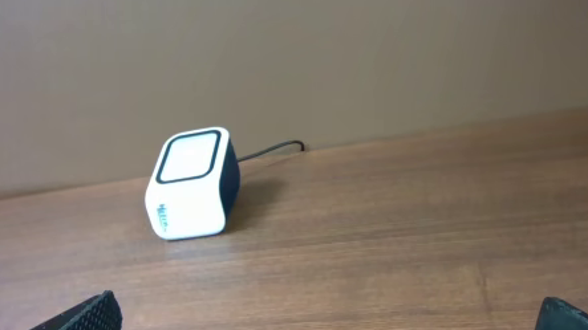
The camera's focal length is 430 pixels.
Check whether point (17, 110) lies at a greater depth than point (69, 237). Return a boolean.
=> True
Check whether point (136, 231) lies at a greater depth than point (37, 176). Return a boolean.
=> False
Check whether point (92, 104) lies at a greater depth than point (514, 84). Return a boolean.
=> True
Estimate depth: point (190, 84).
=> Close to 62.7 centimetres.
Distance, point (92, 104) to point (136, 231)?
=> Looks like 23.4 centimetres.
